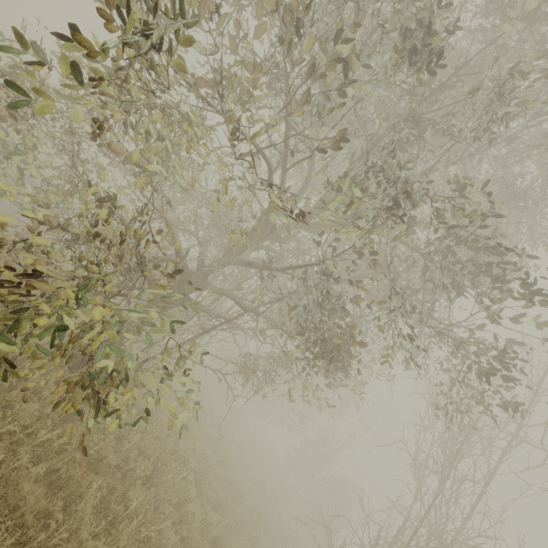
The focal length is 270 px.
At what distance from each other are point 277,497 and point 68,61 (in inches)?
980

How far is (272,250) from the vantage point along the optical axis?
9.73 m

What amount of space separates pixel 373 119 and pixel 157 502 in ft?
33.4

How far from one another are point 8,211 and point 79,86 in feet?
33.7

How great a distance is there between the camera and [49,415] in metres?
5.72

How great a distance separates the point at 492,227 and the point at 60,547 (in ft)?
38.6

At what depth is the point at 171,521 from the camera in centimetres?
677

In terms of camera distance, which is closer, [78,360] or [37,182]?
[78,360]

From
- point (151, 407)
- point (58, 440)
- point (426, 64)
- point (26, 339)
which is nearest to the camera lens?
point (26, 339)

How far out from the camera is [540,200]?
7336 millimetres

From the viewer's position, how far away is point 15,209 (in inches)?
389

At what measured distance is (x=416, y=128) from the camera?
5422 millimetres

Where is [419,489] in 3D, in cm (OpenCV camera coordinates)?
(573, 850, 1081)

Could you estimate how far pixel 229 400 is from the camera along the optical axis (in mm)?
24391

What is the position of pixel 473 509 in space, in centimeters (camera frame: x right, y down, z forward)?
(672, 790, 921)

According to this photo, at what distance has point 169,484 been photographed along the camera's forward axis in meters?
7.64

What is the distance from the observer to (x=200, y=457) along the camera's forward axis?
38.3ft

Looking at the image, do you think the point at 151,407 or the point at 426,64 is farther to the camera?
the point at 151,407

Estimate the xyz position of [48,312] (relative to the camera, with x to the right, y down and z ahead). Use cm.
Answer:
(-147, 25, 178)

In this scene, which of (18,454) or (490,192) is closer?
(490,192)

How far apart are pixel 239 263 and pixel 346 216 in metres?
5.13

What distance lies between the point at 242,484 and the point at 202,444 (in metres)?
4.28

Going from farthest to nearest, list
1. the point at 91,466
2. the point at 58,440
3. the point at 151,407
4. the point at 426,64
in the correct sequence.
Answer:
the point at 151,407 → the point at 91,466 → the point at 58,440 → the point at 426,64
